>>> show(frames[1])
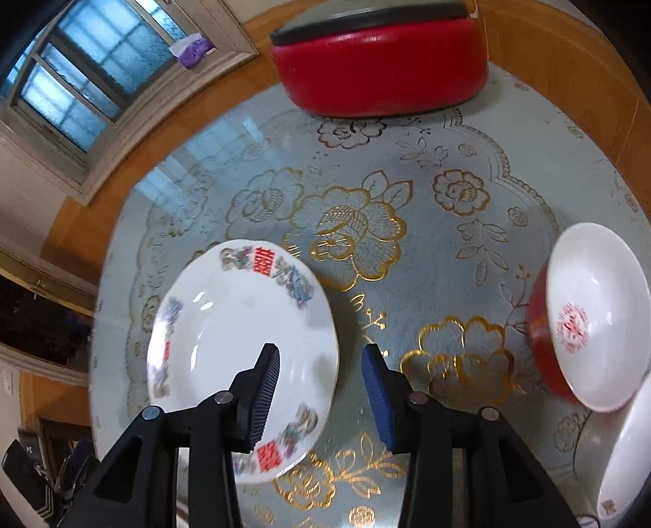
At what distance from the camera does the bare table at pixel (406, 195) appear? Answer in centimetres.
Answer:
20.9 centimeters
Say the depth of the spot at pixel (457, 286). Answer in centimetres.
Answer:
16.7 centimeters
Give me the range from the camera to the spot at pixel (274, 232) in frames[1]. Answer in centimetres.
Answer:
25.1 centimeters
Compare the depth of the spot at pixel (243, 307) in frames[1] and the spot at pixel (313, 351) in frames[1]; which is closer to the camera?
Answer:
the spot at pixel (313, 351) in frames[1]
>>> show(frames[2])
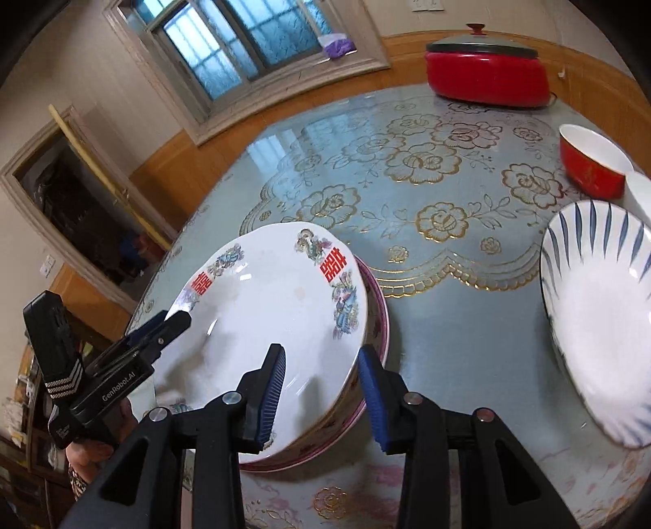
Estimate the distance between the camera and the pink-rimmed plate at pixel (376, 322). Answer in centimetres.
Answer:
14.1 centimeters
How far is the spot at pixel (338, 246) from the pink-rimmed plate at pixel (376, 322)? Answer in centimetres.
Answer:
5.7 centimeters
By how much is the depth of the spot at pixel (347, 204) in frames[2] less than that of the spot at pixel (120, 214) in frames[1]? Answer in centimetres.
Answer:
23.7 centimeters
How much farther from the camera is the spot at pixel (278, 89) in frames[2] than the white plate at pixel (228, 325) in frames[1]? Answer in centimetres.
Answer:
88.5 centimeters
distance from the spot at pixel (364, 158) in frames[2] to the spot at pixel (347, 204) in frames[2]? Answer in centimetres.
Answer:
11.3 centimeters
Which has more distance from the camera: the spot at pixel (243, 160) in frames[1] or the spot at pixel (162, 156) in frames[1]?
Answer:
the spot at pixel (162, 156) in frames[1]
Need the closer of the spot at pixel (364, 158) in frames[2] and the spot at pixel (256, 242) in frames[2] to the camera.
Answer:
the spot at pixel (256, 242) in frames[2]
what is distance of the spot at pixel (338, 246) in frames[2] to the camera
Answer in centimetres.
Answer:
16.6 centimeters
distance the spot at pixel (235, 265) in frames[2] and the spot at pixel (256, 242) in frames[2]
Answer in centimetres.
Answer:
3.2 centimeters
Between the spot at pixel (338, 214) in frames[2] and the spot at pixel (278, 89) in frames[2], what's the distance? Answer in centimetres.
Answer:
135.1 centimeters
